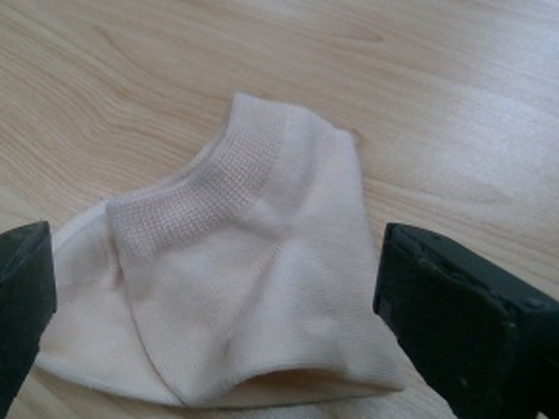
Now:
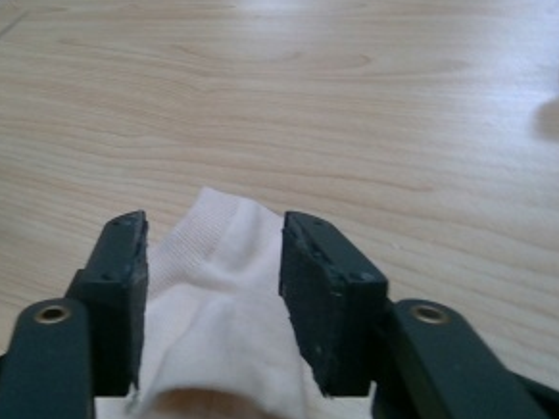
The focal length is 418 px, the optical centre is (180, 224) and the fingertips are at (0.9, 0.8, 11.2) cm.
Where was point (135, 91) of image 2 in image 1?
[14, 93]
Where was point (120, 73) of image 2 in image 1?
[5, 54]
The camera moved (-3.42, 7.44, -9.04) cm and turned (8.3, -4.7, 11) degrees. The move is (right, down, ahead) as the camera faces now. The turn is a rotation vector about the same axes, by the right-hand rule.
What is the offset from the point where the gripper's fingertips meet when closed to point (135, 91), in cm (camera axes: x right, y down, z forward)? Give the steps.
Same point in image 1: (14, 93)
Lens distortion: small
With the camera's turn undone = (14, 93) rotated by (-8.3, 4.7, -11) degrees = (42, 188)
Parallax in y = 188 − 91 = 97 px
Pixels from centre = 188 − 224 = -36 px
Depth = (focal length × move down − pixels from centre × move ahead) ÷ parallax = (418 × 7.44 − (-36) × (-9.04)) ÷ 97 = (3109.92 − 325.44) ÷ 97 = 2784.48 ÷ 97 = 28.7 cm
Right of the camera = (x − centre x) × depth ÷ focal length = (135 − 180) × 28.7 ÷ 418 = -3.1 cm
Down from the camera = (y − centre y) × depth ÷ focal length = (91 − 224) × 28.7 ÷ 418 = -9.1 cm
Offset = (right, down, depth) − fingertips = (-3.1, -9.1, 28.7) − (0.9, 0.8, 11.2) = (-4.0, -9.9, 17.5) cm
Would the fingertips close on that exact spot? no
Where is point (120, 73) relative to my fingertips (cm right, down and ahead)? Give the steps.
Same point in image 1: (5, 54)
Lens distortion: small
With the camera's turn undone = (5, 54) rotated by (-8.3, 4.7, -11) degrees = (29, 155)
Parallax in x = 29 − 120 = -91 px
Pixels from centre = 29 − 180 = -151 px
Depth = (focal length × move right − pixels from centre × move ahead) ÷ parallax = (418 × (-3.42) − (-151) × (-9.04)) ÷ (-91) = (-1429.56 − 1365.04) ÷ (-91) = -2794.6 ÷ (-91) = 30.7 cm
Right of the camera = (x − centre x) × depth ÷ focal length = (120 − 180) × 30.7 ÷ 418 = -4.4 cm
Down from the camera = (y − centre y) × depth ÷ focal length = (73 − 224) × 30.7 ÷ 418 = -11.1 cm
Offset = (right, down, depth) − fingertips = (-4.4, -11.1, 30.7) − (0.9, 0.8, 11.2) = (-5.3, -11.9, 19.5) cm
Would the fingertips close on that exact spot? no
